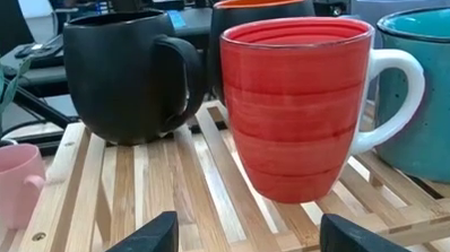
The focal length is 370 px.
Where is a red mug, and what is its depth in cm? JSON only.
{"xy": [301, 62], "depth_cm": 18.6}
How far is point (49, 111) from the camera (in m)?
0.795
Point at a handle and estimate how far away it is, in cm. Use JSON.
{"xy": [387, 58], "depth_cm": 21.6}
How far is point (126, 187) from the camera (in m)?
0.297
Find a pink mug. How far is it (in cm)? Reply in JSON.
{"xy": [0, 181], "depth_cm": 52.0}
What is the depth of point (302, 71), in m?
0.188
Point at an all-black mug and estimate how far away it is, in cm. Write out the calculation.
Pixel: (136, 78)
Endpoints: (69, 85), (203, 69)
Apparent size = √((203 − 69)² + (85 − 69)²) = 135 px
Physical size ≈ 12.1 cm
Depth = focal length × physical size ÷ apparent size = 370 × 12.1 ÷ 135 = 33.2 cm
